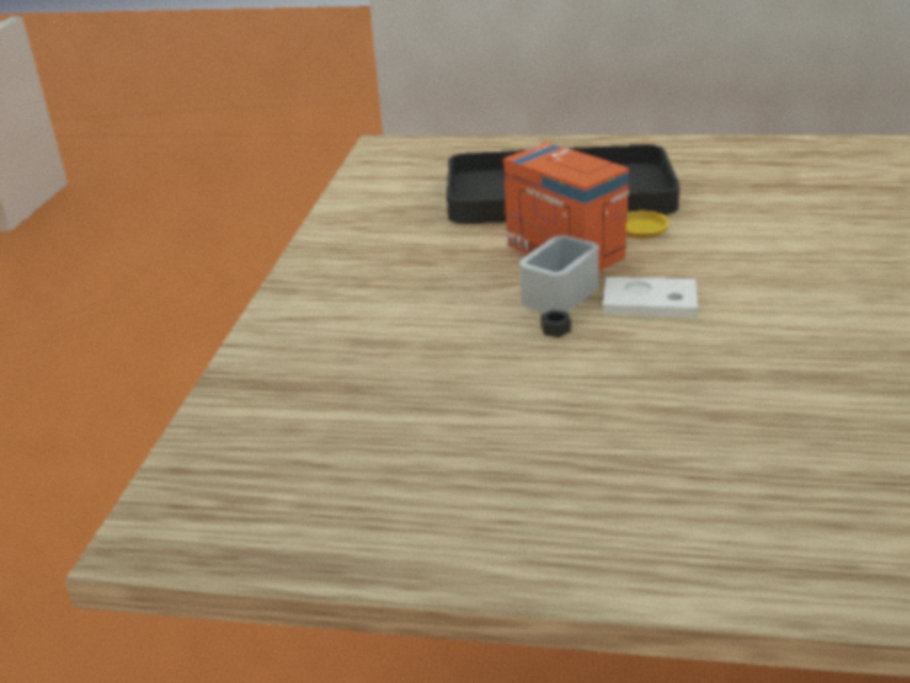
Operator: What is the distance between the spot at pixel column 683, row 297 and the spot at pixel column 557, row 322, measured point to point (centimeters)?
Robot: 13.0 centimetres
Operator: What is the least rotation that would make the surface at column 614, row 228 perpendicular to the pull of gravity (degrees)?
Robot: 90 degrees
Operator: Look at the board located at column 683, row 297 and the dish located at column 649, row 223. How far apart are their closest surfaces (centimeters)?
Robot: 10.5 centimetres
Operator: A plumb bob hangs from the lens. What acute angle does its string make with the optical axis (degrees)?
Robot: 59 degrees
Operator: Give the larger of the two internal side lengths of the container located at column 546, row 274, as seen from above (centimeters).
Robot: 6.7 centimetres
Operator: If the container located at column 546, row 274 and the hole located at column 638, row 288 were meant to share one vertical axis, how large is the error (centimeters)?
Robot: 7.6 centimetres
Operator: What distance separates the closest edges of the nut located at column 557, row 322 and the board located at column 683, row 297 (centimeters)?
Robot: 3.9 centimetres
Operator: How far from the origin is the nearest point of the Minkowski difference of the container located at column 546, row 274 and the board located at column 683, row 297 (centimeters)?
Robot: 0.8 centimetres
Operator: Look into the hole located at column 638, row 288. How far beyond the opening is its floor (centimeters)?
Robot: 0.5 centimetres
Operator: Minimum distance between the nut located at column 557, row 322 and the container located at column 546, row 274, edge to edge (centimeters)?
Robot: 1.3 centimetres
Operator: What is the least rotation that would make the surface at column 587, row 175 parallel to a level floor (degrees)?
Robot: 1 degree
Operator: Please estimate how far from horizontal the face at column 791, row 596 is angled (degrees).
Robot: 0 degrees
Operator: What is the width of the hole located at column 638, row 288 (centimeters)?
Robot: 2.8 centimetres
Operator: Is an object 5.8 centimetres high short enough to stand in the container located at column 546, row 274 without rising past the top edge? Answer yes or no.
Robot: no
